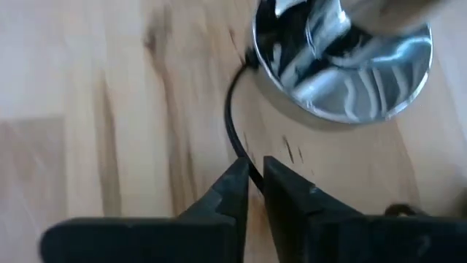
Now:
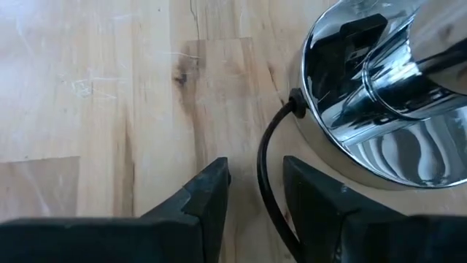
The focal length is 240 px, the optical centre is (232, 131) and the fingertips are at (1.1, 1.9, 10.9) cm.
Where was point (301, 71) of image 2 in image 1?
[253, 29]
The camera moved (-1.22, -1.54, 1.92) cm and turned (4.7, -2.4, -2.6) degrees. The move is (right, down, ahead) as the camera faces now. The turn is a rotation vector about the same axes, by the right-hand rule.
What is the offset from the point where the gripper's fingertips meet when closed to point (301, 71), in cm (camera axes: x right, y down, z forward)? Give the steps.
Same point in image 1: (253, 29)
Lens distortion: small
Without the rotation = (253, 29) rotated by (-4.7, 2.4, 2.6) degrees = (266, 52)
Parallax in x = 266 - 301 = -35 px
Pixels from centre = 266 - 232 = 34 px
Depth = (focal length × move right - pixels from centre × move ahead) / parallax = (240 × (-1.22) - 34 × 1.92) / (-35) = (-292.8 - 65.28) / (-35) = -358.08 / (-35) = 10.2 cm
Right of the camera = (x - centre x) × depth / focal length = (301 - 232) × 10.2 / 240 = 2.9 cm
Down from the camera = (y - centre y) × depth / focal length = (71 - 131) × 10.2 / 240 = -2.5 cm
Offset = (right, down, depth) - fingertips = (2.9, -2.5, 10.2) - (1.1, 1.9, 10.9) = (1.8, -4.4, -0.7) cm
Between the fingers? no
